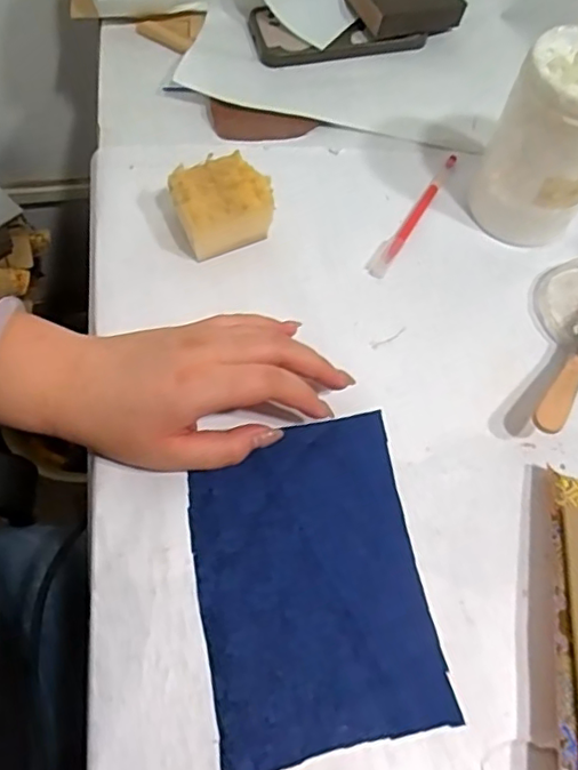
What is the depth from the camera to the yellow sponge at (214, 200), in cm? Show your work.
Edges: (176, 218), (272, 186)
Physical size parallel to the image plane ≈ 7.4 cm
Apparent size = sqrt((272 - 176)^2 + (218 - 186)^2) = 101 px
Focal length ≈ 640 px
Depth = focal length * physical size / apparent size = 640 * 7.4 / 101 = 46.9 cm
